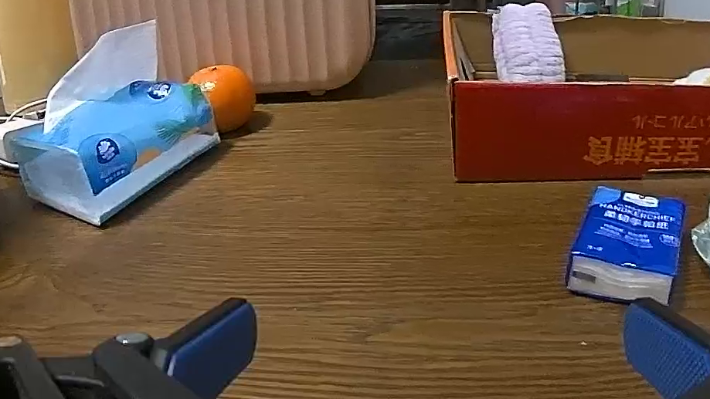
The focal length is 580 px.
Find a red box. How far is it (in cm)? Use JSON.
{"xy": [619, 121], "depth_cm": 36.0}
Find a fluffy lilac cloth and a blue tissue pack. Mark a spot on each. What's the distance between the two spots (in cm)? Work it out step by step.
Fluffy lilac cloth: at (528, 55), depth ≈ 49.3 cm
Blue tissue pack: at (627, 246), depth ≈ 26.5 cm
Difference across the image ≈ 13.4 cm
Depth difference = 49.3 − 26.5 = 22.8 cm
Total distance = √(difference across the image² + depth difference²) = √(13.4² + 22.8²) = 26.4 cm
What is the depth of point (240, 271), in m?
0.29
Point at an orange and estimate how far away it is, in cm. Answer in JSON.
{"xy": [228, 89], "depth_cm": 44.7}
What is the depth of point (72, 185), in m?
0.32
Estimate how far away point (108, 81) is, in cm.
37.0
